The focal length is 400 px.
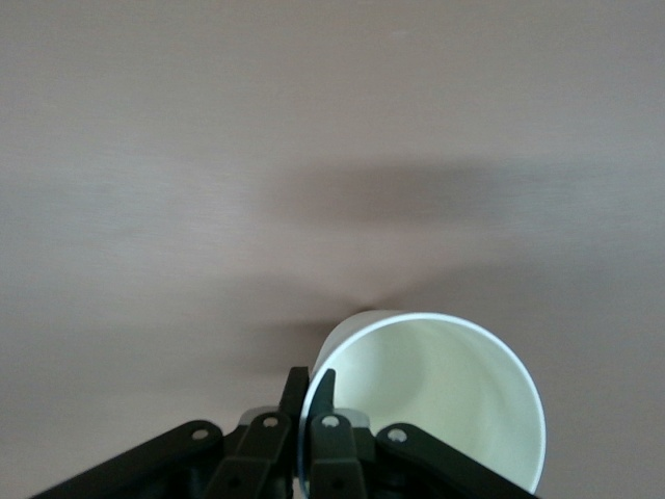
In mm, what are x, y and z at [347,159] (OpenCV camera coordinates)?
(6, -47, 202)

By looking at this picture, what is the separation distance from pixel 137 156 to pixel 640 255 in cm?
26.7

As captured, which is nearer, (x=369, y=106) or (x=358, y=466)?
(x=358, y=466)

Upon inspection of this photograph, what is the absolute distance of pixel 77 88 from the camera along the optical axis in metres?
0.193

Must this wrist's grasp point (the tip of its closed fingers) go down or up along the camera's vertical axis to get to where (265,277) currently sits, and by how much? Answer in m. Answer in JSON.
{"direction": "up", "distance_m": 0.050}

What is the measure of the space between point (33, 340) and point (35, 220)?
6.2 centimetres

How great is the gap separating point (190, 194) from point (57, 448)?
0.155 metres

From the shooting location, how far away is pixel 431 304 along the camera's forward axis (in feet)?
0.699

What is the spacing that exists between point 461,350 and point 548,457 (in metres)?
0.108

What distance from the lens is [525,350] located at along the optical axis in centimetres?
21.8

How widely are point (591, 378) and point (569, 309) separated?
0.141 ft

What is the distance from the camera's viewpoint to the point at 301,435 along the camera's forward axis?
0.126 meters

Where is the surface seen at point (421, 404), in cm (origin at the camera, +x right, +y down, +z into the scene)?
(4.1, 7.3, 19.5)

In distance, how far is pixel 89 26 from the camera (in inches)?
7.48

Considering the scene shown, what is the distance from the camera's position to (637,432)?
22.7 centimetres

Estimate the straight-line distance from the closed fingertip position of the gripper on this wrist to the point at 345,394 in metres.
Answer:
0.043

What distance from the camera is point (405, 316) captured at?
148 millimetres

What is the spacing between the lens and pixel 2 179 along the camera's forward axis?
19.7 centimetres

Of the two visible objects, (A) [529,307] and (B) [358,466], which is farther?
(A) [529,307]

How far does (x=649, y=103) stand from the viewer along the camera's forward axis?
20.5 cm

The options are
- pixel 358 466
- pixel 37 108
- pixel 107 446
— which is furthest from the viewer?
pixel 107 446

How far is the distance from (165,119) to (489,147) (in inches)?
6.40

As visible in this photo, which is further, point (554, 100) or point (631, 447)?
point (631, 447)

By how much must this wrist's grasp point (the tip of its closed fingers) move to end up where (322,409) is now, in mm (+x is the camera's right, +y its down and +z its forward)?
(6, -12, -35)

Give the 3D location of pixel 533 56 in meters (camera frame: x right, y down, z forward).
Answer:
(0.099, -0.099, 0.200)

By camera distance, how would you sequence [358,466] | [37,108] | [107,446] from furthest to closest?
[107,446] > [37,108] > [358,466]

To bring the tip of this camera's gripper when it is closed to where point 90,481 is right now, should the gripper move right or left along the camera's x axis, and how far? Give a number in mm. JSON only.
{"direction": "left", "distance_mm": 46}
